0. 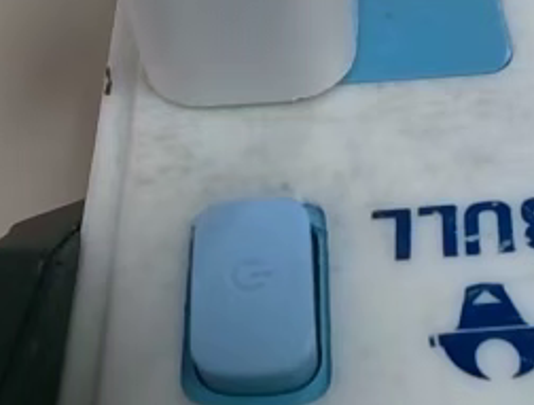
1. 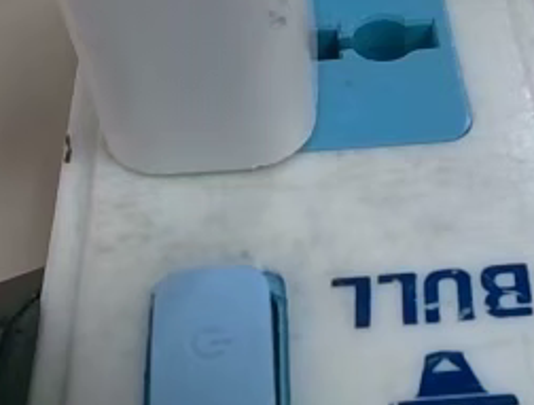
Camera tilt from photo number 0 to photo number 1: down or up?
up
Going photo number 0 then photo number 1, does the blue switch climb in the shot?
no
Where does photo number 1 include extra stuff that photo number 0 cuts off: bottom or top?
top
